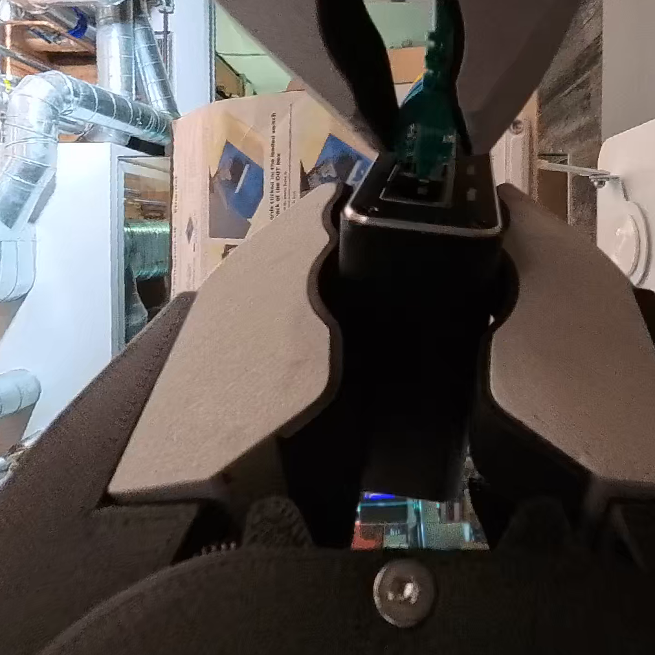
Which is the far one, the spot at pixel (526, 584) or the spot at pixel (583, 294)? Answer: The spot at pixel (583, 294).
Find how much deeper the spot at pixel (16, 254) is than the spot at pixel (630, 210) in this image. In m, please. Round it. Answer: 2.36 m.
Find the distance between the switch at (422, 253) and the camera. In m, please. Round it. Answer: 0.08 m.
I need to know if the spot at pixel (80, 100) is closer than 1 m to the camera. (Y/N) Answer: N.
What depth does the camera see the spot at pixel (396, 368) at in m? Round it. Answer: 0.10 m.
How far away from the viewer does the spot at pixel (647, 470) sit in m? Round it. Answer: 0.06 m.
